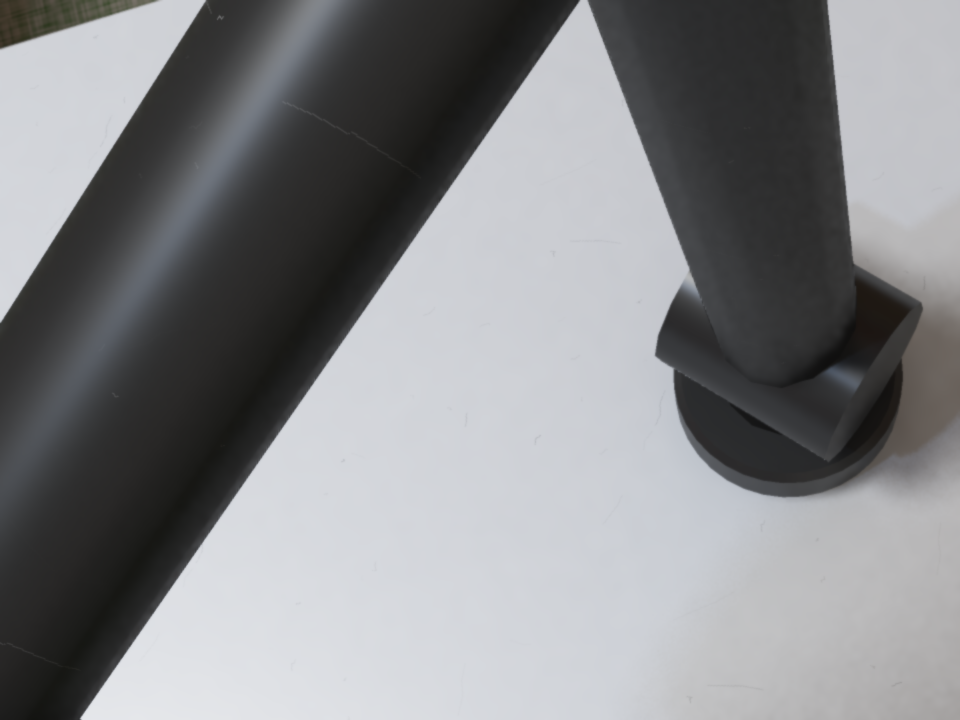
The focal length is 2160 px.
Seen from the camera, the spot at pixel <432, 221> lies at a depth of 116.8 cm.
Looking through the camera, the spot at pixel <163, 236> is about 45.7 cm away.
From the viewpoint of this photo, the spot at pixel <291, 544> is 112.0 cm away.
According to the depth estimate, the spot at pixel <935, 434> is 109.6 cm from the camera.
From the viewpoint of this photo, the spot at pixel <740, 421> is 107.4 cm away.
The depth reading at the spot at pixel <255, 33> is 44.6 cm.
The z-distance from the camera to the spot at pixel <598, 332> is 113.6 cm.
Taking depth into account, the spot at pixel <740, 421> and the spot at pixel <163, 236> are 65.0 cm apart.
